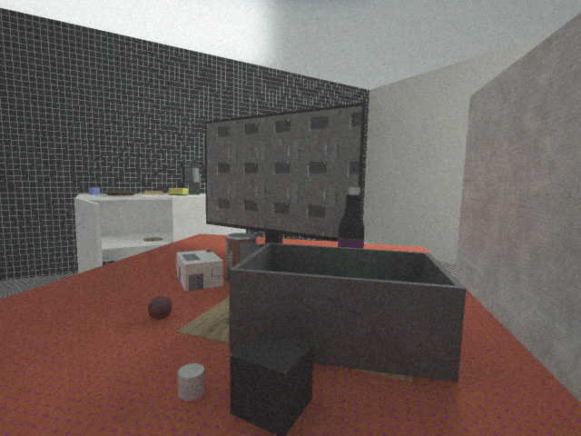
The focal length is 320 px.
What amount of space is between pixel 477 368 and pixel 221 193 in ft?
3.077

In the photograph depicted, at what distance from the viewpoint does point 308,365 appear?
1.142 ft

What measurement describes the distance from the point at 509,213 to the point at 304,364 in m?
0.751

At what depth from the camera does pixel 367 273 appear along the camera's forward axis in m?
0.596

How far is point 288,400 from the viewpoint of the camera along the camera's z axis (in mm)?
311

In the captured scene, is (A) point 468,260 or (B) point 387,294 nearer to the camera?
(B) point 387,294

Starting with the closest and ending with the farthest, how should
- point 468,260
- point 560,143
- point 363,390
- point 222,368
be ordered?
point 363,390
point 222,368
point 560,143
point 468,260

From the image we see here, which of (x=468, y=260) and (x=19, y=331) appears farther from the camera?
(x=468, y=260)

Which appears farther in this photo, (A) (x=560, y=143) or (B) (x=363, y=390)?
(A) (x=560, y=143)

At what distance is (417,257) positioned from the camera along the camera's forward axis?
1.889 feet

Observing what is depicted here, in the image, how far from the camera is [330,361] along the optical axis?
42.8cm

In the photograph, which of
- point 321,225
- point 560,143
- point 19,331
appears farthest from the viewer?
point 321,225

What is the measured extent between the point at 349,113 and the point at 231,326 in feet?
2.151

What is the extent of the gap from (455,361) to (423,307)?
3.05 inches

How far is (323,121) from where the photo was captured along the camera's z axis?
0.921 metres

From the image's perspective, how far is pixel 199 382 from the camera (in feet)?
1.190

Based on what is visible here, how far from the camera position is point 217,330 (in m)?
0.522

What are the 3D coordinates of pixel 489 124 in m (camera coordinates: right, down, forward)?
(0.607, -0.283, 0.981)

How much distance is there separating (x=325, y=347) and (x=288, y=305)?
0.241 feet

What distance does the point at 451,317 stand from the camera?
1.285 ft

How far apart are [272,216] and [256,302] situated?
624mm

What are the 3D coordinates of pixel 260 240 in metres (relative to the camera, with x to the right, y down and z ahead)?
(-0.124, 0.091, 1.314)

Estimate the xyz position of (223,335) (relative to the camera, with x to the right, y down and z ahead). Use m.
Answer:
(-0.105, 0.184, 0.504)
